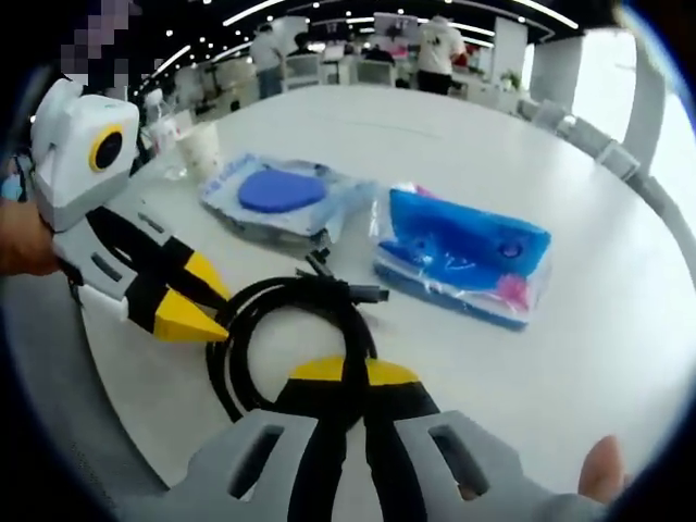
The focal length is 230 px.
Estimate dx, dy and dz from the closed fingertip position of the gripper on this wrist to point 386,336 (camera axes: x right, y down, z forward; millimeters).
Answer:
(10, -5, 10)

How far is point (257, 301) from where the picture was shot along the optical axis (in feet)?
0.466

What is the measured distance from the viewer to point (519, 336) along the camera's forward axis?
0.127m

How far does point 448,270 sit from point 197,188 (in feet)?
1.118

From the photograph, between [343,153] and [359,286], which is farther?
[343,153]

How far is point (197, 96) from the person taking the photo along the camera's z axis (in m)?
3.124

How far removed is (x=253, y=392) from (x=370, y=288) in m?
0.094

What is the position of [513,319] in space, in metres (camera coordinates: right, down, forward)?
(0.114, 0.045, 0.131)

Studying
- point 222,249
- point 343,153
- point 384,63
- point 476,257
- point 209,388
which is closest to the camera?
point 209,388

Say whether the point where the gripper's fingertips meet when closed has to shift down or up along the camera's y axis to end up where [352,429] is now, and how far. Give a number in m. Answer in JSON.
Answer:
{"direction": "down", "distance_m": 0.039}

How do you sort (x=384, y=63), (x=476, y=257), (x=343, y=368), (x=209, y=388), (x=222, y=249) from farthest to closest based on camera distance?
(x=384, y=63), (x=222, y=249), (x=476, y=257), (x=209, y=388), (x=343, y=368)

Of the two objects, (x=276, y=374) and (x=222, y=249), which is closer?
(x=276, y=374)

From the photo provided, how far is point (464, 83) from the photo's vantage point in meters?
1.923

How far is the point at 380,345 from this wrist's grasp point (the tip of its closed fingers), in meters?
0.008

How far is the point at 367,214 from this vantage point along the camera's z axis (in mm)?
214

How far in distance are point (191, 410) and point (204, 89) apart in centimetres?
561.3

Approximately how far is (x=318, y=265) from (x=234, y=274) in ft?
0.249

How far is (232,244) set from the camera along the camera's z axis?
0.195 meters

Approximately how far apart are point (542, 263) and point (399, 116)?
1.447 ft

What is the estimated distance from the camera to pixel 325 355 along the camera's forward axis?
5.13 inches

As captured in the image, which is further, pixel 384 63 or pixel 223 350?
pixel 384 63

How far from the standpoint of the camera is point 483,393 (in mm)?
106

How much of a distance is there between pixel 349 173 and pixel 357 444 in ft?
0.875

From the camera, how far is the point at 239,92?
3.287 metres

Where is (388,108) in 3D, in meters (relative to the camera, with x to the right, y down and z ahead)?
(0.095, -0.390, 0.513)

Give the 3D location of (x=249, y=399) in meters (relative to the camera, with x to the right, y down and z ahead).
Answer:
(-0.059, 0.083, 0.105)

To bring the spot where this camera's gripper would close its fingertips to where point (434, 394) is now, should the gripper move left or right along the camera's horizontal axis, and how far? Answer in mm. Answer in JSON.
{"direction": "right", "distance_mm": 36}
